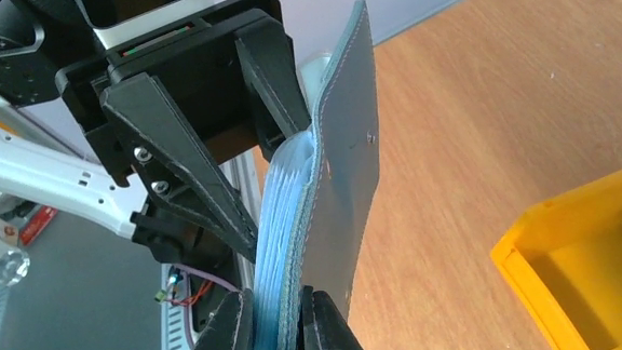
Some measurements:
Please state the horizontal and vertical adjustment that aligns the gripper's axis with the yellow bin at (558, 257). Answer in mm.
Shift 259 mm right and 174 mm down.
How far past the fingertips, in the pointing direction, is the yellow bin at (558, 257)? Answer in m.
The yellow bin at (558, 257) is 0.24 m ahead.
